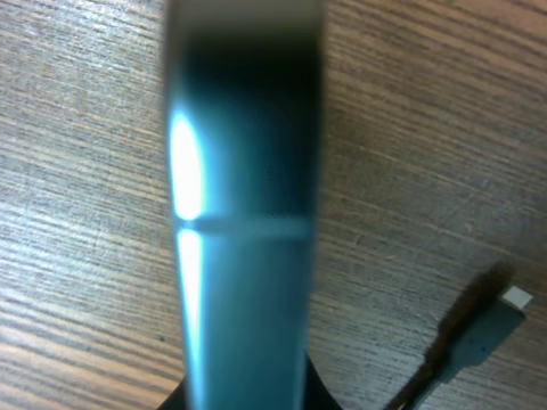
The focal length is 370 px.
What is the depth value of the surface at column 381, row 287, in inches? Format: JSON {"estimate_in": 4.7}
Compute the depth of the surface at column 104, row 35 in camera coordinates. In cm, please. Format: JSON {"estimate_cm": 9.6}
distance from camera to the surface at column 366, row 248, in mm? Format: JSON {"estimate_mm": 116}
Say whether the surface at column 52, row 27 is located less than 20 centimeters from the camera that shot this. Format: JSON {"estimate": true}
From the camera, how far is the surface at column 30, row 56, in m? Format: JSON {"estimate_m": 0.097}
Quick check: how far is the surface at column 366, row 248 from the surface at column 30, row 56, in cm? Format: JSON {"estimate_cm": 11.1}
